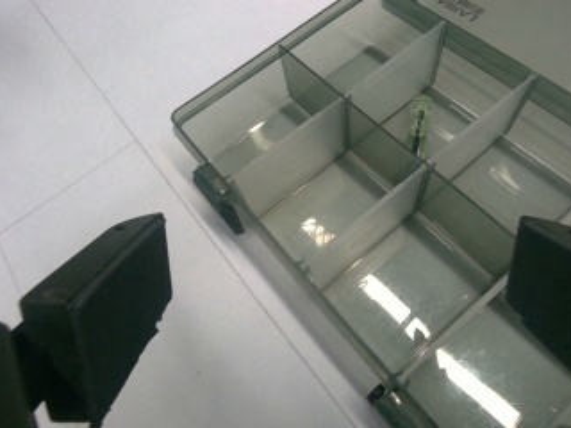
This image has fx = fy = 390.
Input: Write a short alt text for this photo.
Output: Black gripper jaws above a clear divided organizer box on a white surface.
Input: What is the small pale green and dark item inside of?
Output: A compartment of the clear box
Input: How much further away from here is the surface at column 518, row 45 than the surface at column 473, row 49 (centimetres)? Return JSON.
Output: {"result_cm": 3.8}
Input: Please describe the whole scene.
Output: A transparent, grey-tinted box split into compartments sits on a white surface marked with thin lines. Most of the visible compartments are empty, but one holds a small item with a pale greenish part and a dark part. Dark gripper jaws reach in from the left and right edges of the picture.
